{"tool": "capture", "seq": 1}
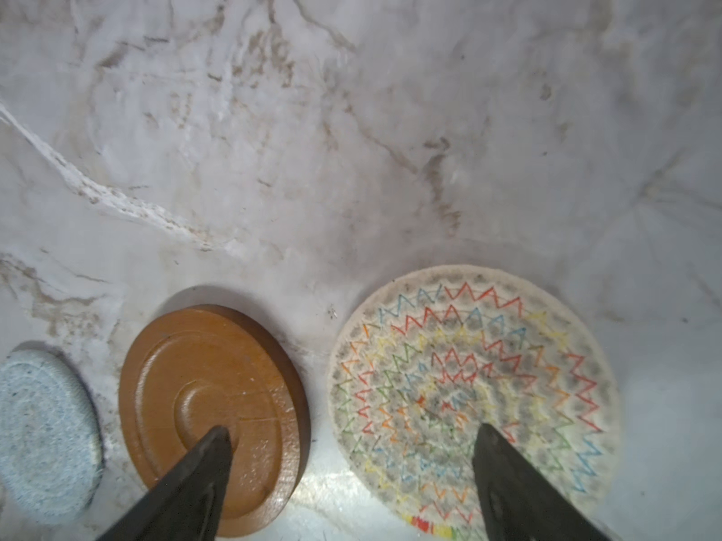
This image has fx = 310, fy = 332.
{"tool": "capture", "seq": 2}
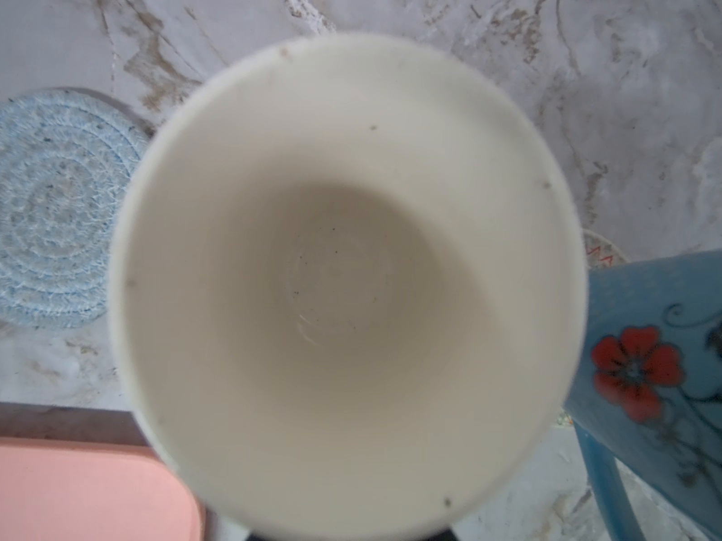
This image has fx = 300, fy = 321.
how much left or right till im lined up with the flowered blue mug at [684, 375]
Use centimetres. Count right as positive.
+8.4
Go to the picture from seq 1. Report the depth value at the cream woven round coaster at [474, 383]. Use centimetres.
11.8
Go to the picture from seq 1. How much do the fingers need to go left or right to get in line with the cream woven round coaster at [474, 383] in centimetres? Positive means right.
+4.9
